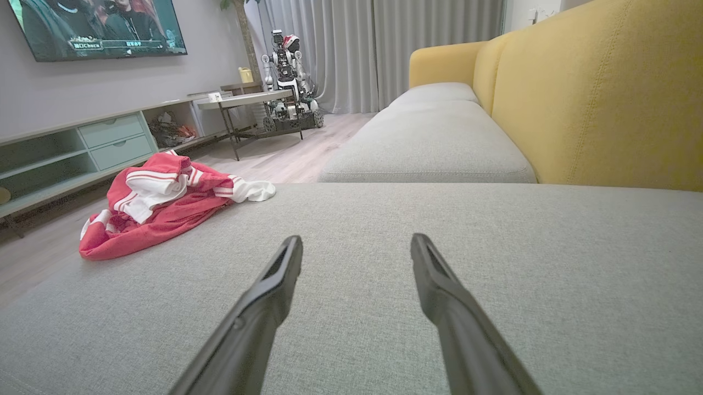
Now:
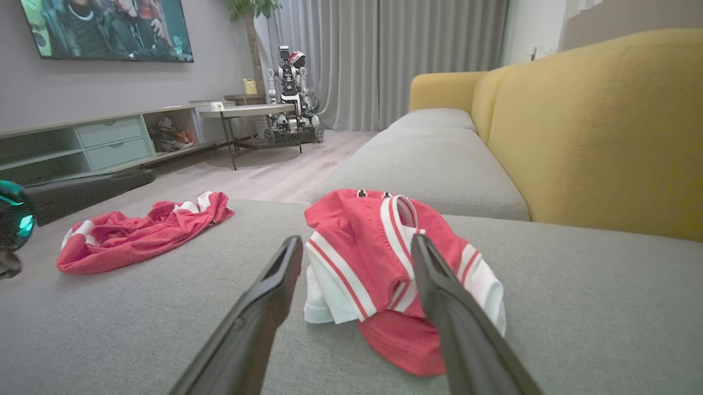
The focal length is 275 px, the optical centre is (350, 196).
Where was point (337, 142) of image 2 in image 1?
[337, 126]
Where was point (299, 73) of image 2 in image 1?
[294, 57]
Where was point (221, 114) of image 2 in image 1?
[219, 105]
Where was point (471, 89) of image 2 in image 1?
[472, 60]
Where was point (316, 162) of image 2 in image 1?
[317, 147]
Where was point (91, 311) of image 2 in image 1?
[117, 291]
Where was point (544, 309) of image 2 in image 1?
[555, 258]
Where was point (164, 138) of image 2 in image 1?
[165, 133]
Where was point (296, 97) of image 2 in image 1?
[293, 83]
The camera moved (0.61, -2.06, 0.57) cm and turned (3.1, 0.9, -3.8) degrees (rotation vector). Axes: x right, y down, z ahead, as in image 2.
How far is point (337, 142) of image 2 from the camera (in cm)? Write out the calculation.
Same point in image 1: (337, 126)
Lens distortion: small
With the camera's turn undone = (337, 126) rotated by (-3.1, -0.9, 3.8) degrees = (337, 141)
Shift in y = 141 − 142 = -1 px, too small to triangulate
Estimated depth ≈ 303.0 cm
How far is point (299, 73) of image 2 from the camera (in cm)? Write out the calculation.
Same point in image 1: (294, 57)
Lens distortion: small
With the camera's turn undone = (294, 57) rotated by (-3.1, -0.9, 3.8) degrees = (300, 71)
Shift in y = 71 − 73 = -2 px, too small to triangulate
Estimated depth ≈ 284.1 cm
